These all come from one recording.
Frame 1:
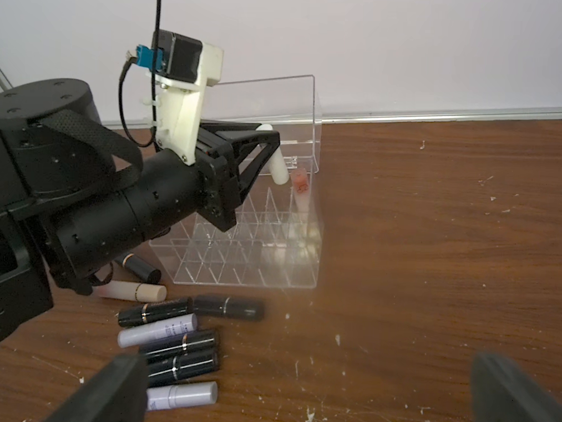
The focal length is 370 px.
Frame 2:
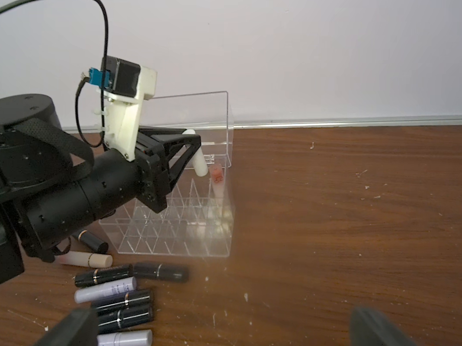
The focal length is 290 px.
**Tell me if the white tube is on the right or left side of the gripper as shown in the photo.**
Left.

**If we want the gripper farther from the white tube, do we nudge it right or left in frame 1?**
Right.

